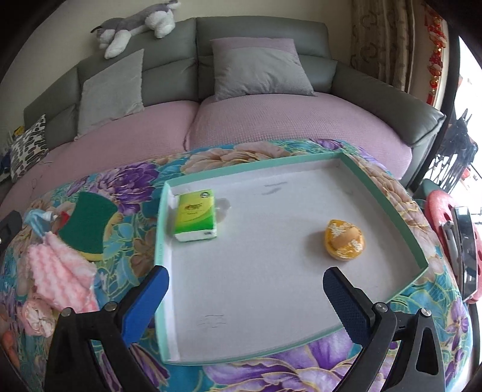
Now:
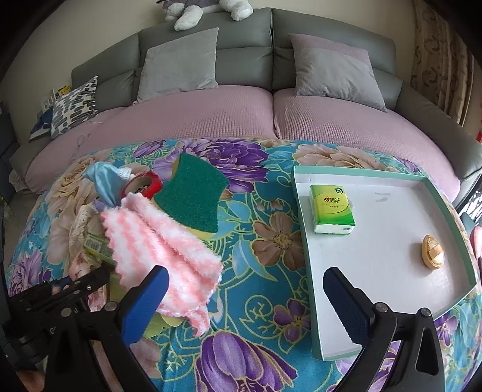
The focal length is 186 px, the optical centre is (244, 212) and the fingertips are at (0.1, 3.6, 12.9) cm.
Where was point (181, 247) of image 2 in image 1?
[71, 267]
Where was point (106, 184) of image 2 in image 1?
[38, 227]
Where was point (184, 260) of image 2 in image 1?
[74, 276]
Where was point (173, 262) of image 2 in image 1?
[69, 278]
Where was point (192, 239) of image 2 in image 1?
[77, 260]
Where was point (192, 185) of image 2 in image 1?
[85, 217]
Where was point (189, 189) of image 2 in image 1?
[82, 221]
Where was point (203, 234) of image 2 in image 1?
[92, 255]
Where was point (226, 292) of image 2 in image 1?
[113, 300]
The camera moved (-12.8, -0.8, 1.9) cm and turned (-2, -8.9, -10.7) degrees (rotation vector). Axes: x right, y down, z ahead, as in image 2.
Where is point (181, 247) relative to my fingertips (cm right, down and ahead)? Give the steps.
Match in image 1: (71, 267)
Lens distortion: too large to triangulate
Depth by eye ~ 14.6 cm
Right of the camera ~ -5.3 cm
Down from the camera ~ 2.9 cm
Offset = (right, down, depth) - fingertips = (-5.3, 2.9, 14.6) - (0.1, 3.6, 12.9) = (-5.4, -0.7, 1.7) cm
If I closed now, would that point be between the fingertips? no
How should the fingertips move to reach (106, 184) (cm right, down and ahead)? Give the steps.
Match in image 1: (38, 227)
Lens distortion: too large to triangulate
Depth by eye ~ 18.1 cm
Right of the camera ~ -17.1 cm
Down from the camera ~ -3.5 cm
Offset = (right, down, depth) - fingertips = (-17.1, -3.5, 18.1) - (0.1, 3.6, 12.9) = (-17.2, -7.1, 5.2) cm
If I closed now, would that point be between the fingertips? no
